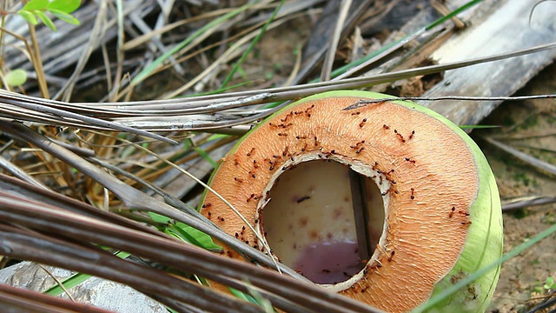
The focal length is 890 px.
need distance the green leaf at [196, 236] to the cut edge of coconut at [356, 169]
Round it. 8 cm
Looking at the picture, what's the actual width of the cut edge of coconut at [356, 169]? Round it. 6 cm
What's the range from the camera to the cut edge of coconut at [356, 169]? Round it. 40 cm
